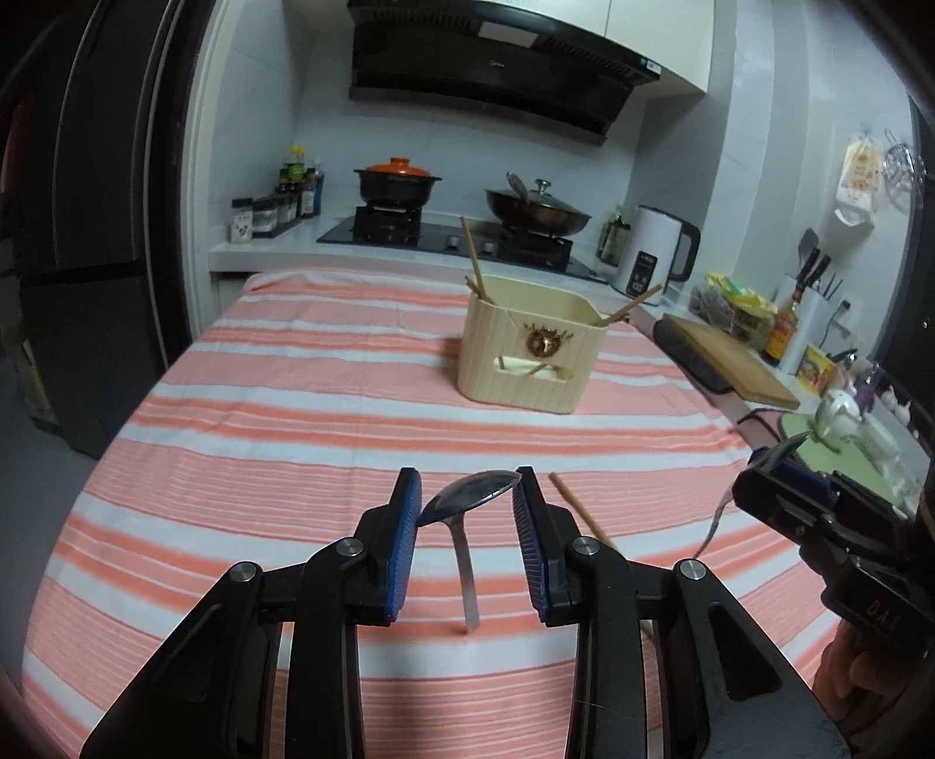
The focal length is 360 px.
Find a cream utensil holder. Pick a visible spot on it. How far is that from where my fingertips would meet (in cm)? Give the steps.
Where the fingertips would meet: at (463, 480), depth ≈ 13.1 cm
Cream utensil holder: at (533, 325), depth ≈ 38.1 cm
Forward = object depth − fingertip depth = 38.1 − 13.1 = 25.0 cm
Right of the fingertips ≈ 7.5 cm
Down from the fingertips ≈ -10.1 cm
Distance = √(forward² + right² + down²) = √(25.0² + 7.5² + (-10.1)²) = 28.0 cm
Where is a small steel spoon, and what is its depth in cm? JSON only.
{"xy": [472, 491], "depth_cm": 10.3}
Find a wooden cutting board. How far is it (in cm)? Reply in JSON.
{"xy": [725, 351], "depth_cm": 59.8}
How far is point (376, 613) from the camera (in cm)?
6.6
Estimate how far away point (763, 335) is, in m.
0.72
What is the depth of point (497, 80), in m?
0.81
